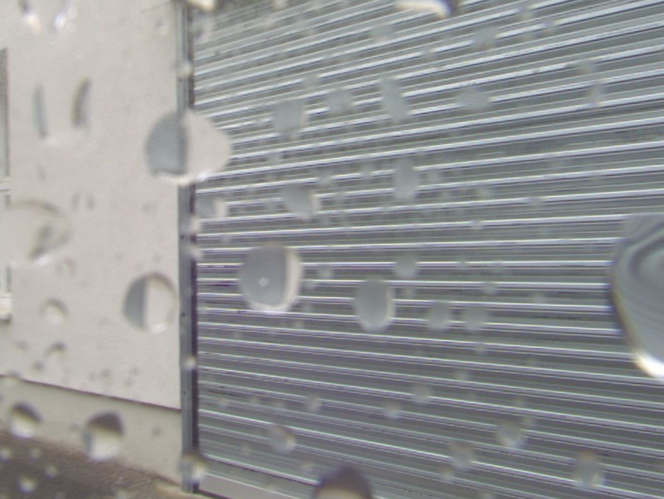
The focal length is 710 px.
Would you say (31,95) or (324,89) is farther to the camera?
(31,95)

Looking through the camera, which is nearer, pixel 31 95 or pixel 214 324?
pixel 214 324

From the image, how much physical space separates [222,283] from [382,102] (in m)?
1.44

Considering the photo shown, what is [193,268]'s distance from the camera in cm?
461

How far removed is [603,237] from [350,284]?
1239 mm

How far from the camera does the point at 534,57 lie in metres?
3.41

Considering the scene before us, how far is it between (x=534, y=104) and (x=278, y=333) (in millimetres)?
1817

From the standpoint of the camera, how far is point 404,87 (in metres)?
3.72

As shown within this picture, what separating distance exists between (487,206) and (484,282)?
34cm

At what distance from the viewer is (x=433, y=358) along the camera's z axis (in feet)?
12.0

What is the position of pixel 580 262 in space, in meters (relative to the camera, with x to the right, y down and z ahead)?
(1.04, 0.06, 3.29)

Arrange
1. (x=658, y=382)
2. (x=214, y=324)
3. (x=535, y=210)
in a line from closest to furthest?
(x=658, y=382), (x=535, y=210), (x=214, y=324)

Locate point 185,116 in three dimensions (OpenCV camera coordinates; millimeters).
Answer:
(-973, -848, 4665)

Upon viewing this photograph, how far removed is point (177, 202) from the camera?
15.4ft

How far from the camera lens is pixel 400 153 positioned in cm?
376

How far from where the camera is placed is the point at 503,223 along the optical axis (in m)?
3.45

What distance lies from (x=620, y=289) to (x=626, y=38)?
39.0 inches

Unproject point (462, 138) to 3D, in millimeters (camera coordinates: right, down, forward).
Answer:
(610, -511, 3604)

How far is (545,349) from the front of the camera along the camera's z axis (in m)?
3.35

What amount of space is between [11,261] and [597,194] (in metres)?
5.54

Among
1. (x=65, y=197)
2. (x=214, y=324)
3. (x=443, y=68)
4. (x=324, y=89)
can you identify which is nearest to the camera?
(x=443, y=68)

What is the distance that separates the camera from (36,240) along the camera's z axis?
570 cm

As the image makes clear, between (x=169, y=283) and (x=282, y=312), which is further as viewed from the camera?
(x=169, y=283)
